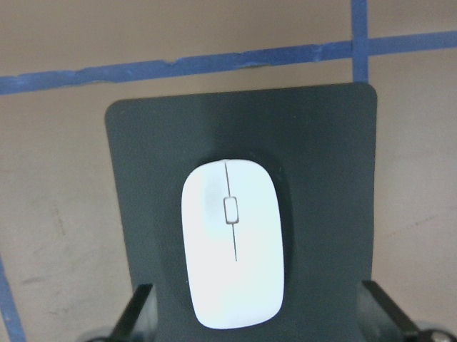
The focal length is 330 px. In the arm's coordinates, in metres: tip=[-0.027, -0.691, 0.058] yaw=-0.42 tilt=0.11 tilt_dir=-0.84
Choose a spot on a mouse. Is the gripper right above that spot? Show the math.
Mouse: pixel (232, 235)
Where the gripper would land: (243, 258)
Gap right in the picture: about -0.007 m
Gap up in the picture: about 0.016 m
Picture right, in the arm's axes = (cos(yaw), sin(yaw)) = (cos(-0.42), sin(-0.42)) = (0.913, -0.408)
Picture up, in the arm's axes = (-sin(yaw), cos(yaw)) = (0.408, 0.913)
Move = gap right * picture right + gap up * picture up = -0.007 * (0.913, -0.408) + 0.016 * (0.408, 0.913) = (0.000, 0.017) m
New position = tip + move = (-0.027, -0.691) + (0.000, 0.017) = (-0.027, -0.674) m
Distance to move = sqrt(0.000^2 + 0.017^2) = 0.017 m
Lined up (within 0.02 m)? 0.017 < 0.02, so yes
